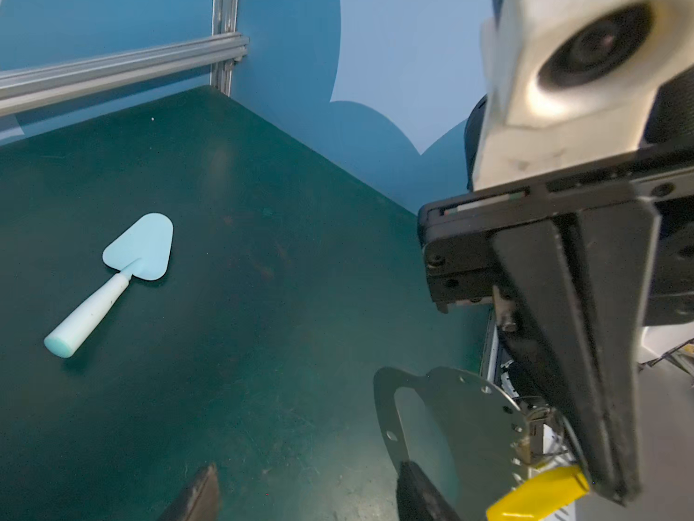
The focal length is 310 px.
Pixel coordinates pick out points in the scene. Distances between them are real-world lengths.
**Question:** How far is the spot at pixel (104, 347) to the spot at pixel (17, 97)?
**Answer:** Approximately 337 millimeters

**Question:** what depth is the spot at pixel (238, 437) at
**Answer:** Approximately 283 millimeters

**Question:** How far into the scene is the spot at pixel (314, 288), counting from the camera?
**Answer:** Approximately 445 millimeters

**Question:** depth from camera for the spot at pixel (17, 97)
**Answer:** Approximately 373 millimeters

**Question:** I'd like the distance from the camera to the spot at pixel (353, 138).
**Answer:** Approximately 698 millimeters

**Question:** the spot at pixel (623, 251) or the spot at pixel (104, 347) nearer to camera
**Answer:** The spot at pixel (623, 251)

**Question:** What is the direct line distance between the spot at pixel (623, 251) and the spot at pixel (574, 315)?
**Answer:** Approximately 23 millimeters

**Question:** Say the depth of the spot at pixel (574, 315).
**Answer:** Approximately 113 millimeters

